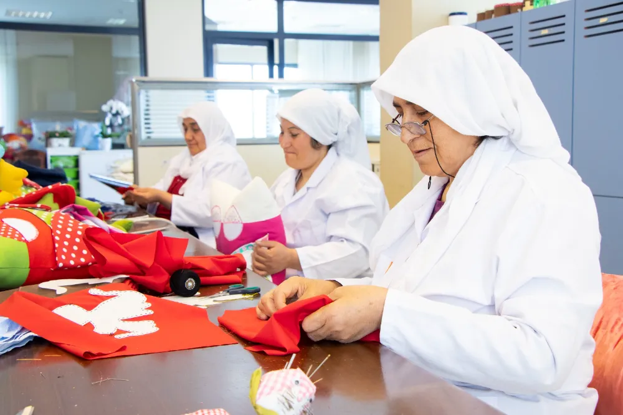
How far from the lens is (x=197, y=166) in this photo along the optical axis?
3.87 metres

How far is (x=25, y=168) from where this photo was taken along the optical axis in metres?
2.95

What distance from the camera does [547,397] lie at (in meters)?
1.16

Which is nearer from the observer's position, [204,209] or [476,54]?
[476,54]

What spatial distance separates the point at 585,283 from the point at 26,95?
26.0ft

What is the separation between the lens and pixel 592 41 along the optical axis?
3045 mm

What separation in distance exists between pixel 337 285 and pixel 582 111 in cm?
230

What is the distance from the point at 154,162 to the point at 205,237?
4.81ft

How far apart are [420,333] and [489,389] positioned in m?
0.18

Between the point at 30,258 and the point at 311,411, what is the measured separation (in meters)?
1.02

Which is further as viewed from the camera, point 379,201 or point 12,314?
point 379,201

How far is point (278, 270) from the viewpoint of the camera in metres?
2.29

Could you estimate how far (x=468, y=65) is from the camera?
1241 millimetres

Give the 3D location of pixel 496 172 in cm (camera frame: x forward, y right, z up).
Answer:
(125, 39, 7)

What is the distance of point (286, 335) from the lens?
1026 millimetres

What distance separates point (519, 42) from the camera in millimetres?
3539

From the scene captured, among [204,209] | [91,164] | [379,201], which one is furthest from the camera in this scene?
[91,164]

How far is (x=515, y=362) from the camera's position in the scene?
1042 millimetres

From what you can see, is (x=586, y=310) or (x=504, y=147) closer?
(x=586, y=310)

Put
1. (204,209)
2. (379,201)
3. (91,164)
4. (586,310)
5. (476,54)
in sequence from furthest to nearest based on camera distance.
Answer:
(91,164)
(204,209)
(379,201)
(476,54)
(586,310)

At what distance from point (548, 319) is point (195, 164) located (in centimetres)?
312

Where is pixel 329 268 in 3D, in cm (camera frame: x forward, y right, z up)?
(239, 7, -24)

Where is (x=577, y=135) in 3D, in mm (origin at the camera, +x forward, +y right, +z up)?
(3184, 1414, 383)
